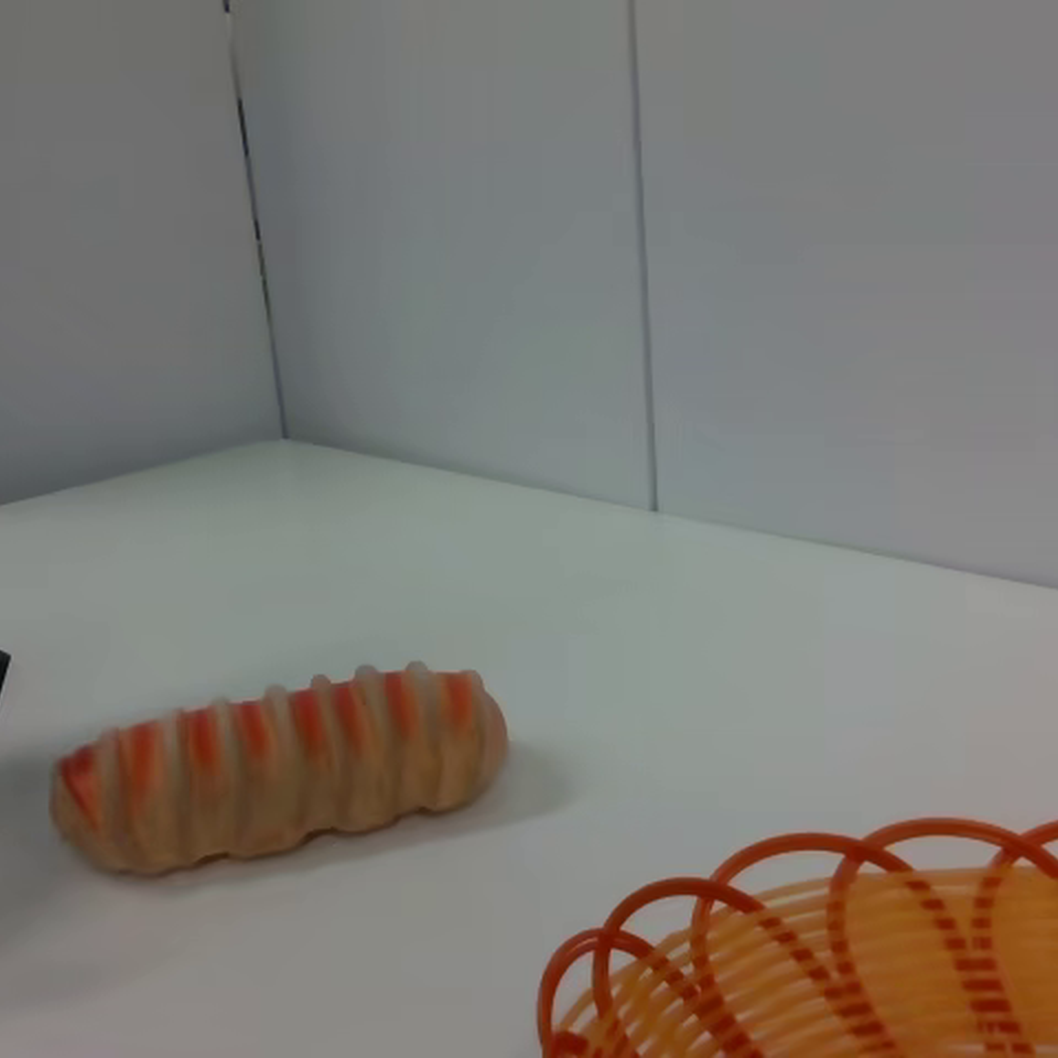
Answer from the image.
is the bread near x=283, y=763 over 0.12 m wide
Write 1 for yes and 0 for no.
0
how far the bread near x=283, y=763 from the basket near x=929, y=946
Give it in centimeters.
19.8 cm
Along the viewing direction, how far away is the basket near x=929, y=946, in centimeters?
29.0 cm
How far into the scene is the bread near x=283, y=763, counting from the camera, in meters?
0.416 m
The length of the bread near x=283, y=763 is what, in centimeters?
14.7 cm
